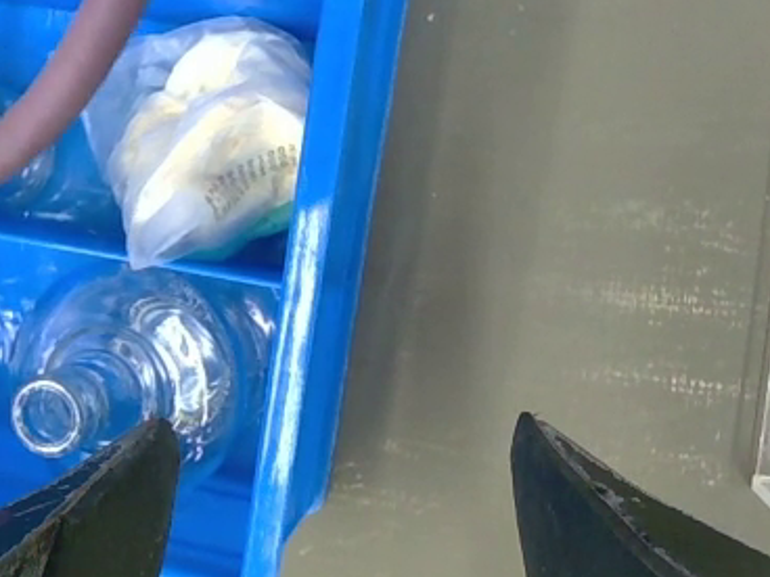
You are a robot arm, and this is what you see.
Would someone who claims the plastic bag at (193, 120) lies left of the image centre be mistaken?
no
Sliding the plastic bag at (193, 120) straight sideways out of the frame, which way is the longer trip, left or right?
right
